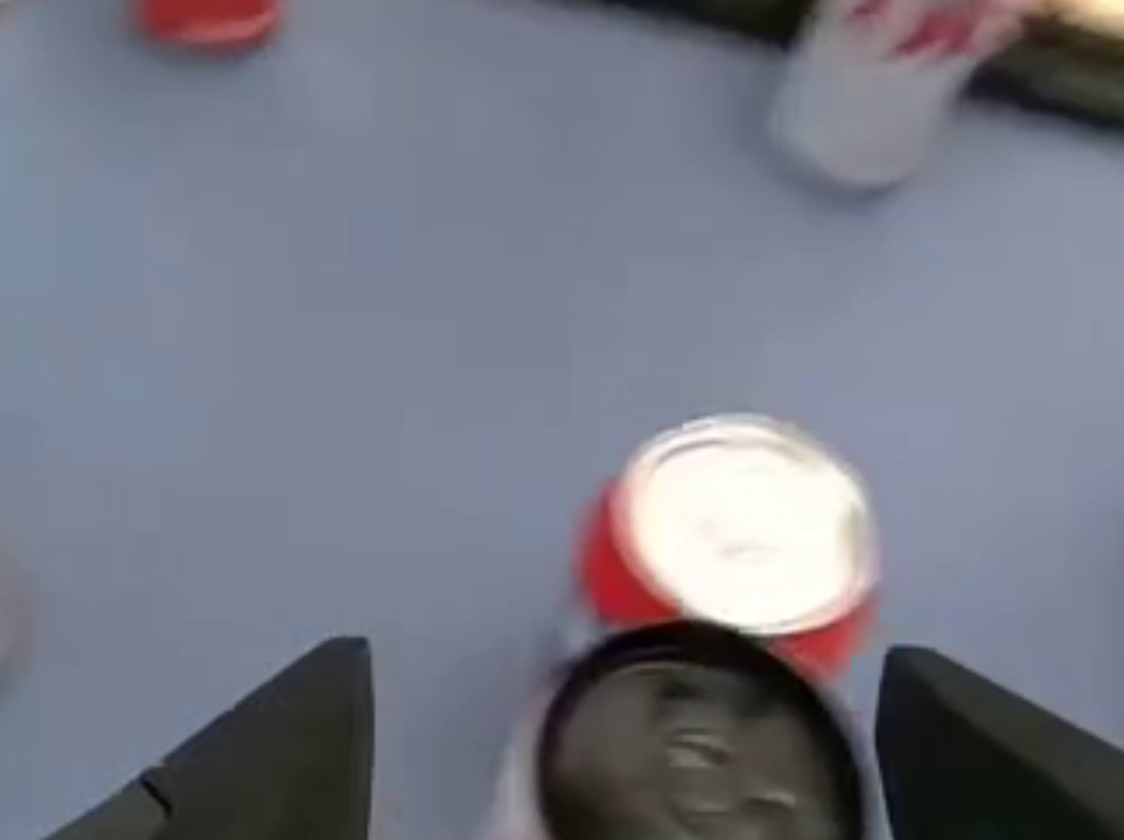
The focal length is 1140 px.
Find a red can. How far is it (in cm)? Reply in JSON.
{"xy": [744, 537], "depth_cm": 24.2}
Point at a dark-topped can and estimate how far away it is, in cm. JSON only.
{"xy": [698, 799], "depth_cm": 17.3}
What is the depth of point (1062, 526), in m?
0.417
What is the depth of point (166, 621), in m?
0.344
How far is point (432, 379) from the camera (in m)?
0.411
